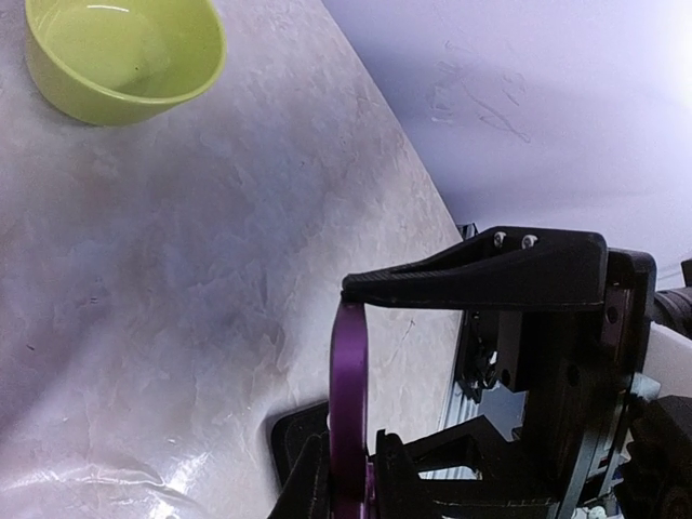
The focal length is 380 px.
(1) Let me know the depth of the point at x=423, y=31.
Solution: Its depth is about 47.2 centimeters.
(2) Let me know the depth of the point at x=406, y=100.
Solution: Its depth is about 54.7 centimeters.
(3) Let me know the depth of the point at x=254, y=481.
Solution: Its depth is about 18.2 centimeters.
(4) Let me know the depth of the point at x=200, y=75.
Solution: Its depth is about 17.3 centimeters.
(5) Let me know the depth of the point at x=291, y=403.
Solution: Its depth is about 22.1 centimeters.
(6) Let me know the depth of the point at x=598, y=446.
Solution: Its depth is about 10.1 centimeters.
